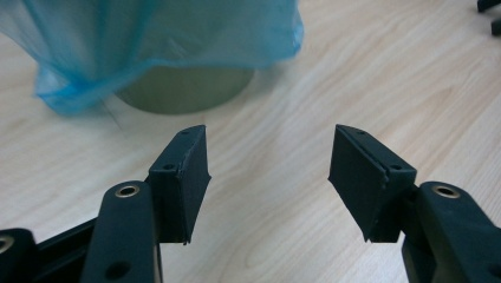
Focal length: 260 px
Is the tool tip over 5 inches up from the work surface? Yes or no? No.
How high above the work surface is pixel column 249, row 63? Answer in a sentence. It's 1.7 inches up.
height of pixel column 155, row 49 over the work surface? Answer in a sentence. Its height is 2.9 inches.
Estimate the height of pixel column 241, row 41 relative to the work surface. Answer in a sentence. It's 2.6 inches up.
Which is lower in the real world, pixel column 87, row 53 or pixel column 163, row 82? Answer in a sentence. It's pixel column 163, row 82.
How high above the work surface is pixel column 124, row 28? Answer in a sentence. It's 3.5 inches up.
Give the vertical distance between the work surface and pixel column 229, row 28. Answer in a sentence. Its height is 3.2 inches.
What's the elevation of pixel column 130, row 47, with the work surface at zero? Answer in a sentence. It's 2.9 inches up.
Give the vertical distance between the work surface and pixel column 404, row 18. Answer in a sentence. It's 0.0 inches up.
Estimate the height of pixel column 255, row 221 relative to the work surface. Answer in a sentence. It's 0.0 inches up.
